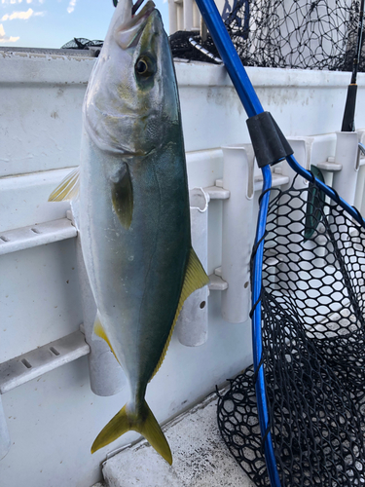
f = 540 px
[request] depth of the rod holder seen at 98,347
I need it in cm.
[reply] 72.9 cm
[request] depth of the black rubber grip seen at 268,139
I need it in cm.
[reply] 78.8 cm
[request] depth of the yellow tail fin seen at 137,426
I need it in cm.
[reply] 61.0 cm
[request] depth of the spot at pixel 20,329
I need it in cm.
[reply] 71.9 cm
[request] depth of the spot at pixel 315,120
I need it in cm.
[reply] 110.5 cm
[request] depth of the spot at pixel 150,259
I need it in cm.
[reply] 54.3 cm
